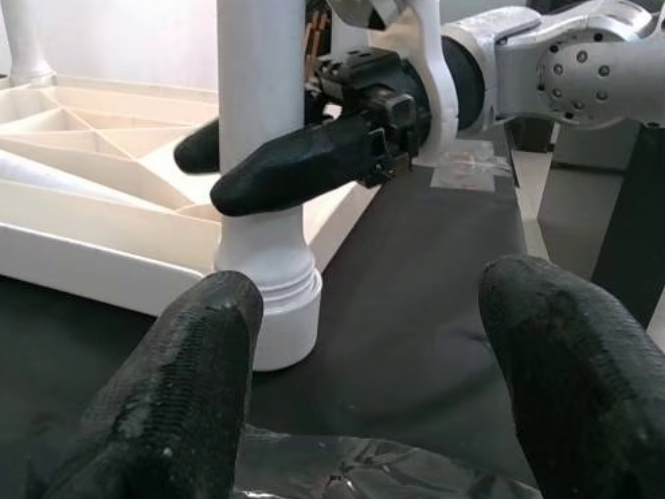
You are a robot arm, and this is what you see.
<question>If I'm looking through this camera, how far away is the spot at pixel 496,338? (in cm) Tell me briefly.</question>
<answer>9.3 centimeters or so.</answer>
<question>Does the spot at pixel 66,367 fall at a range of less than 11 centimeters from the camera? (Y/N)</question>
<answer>N</answer>
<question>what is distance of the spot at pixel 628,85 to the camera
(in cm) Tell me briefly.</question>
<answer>The depth is 25.3 centimeters.</answer>
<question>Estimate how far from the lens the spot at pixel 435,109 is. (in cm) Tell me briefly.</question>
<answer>I'd estimate 24.9 centimeters.</answer>
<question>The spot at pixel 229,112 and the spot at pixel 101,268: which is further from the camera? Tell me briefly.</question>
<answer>The spot at pixel 101,268 is further away.</answer>
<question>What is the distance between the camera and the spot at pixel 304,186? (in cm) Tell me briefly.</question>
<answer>22.6 centimeters, roughly.</answer>
